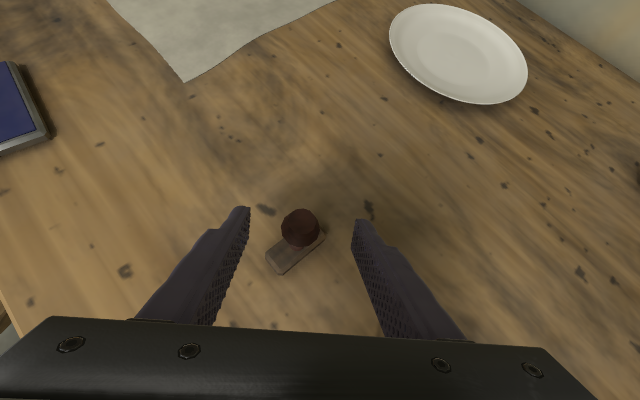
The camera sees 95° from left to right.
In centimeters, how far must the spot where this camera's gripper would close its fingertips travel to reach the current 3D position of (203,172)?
14.0

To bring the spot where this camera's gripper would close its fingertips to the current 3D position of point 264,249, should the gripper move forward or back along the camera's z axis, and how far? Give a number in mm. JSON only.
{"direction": "forward", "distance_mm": 58}

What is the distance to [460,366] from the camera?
0.071 meters

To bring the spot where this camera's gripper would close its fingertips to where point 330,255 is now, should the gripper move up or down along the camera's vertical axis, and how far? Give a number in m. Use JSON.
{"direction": "down", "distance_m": 0.032}

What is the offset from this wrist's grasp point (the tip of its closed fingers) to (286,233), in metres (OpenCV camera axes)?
(-0.012, 0.004, 0.003)

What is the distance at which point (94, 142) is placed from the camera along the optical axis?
28.7 cm

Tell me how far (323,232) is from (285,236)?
0.190 feet

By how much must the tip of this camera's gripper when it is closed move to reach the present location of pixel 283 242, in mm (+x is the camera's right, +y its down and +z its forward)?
(-19, 17, 47)

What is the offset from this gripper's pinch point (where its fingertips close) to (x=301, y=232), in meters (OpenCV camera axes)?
(0.000, 0.003, -0.004)

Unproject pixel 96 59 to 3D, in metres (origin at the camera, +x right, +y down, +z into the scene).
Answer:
(-0.254, -0.160, 0.331)

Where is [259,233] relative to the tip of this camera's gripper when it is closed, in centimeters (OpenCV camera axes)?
(-4.4, 1.1, 6.4)

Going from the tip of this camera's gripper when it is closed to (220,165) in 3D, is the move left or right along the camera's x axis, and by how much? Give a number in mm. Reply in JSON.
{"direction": "left", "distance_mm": 88}

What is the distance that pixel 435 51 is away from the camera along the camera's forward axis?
0.415 meters

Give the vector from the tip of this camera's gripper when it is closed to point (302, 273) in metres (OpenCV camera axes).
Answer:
(-0.003, 0.046, 0.054)

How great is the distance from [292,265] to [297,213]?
62 millimetres

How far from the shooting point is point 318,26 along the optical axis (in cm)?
41.2

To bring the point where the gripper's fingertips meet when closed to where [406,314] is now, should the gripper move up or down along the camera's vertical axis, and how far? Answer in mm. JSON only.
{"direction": "down", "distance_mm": 22}

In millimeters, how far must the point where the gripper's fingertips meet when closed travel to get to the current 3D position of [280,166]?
116

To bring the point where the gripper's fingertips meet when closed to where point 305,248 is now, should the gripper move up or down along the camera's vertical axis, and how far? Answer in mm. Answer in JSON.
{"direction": "down", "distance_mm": 22}

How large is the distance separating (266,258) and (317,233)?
60 mm
